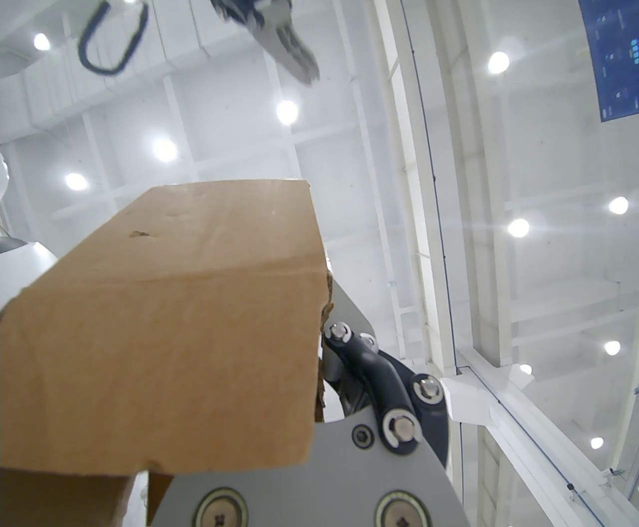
Would the surface at 355,350 be farther from the viewpoint than the surface at 405,204? Reply YES or NO.

NO

Looking at this photo, what's the depth of the surface at 194,130? A rough figure will do. Tell me briefly.

Close to 444cm.

In this photo, does the surface at 319,176 lie less than 200cm from the point the shot was taken from? Reply YES or NO.

NO

